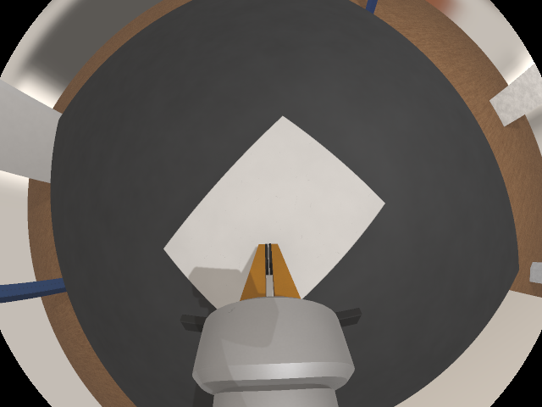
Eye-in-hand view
**How much should the hand move in the plane at right angles to the fingers to point right at the box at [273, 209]?**
6 millimeters right / 31 millimeters up

**The box: still ahead of the fingertips after they advance 12 millimeters in the direction they face?**
yes

**The spot at [347, 57], left or right of the fingertips, and how much?**
130 millimeters right

**From the wrist camera, does the spot at [95, 259] show up left or right of the gripper?**
left

**How far does the spot at [433, 101] sit to either side of the jaws?**
277 millimeters right

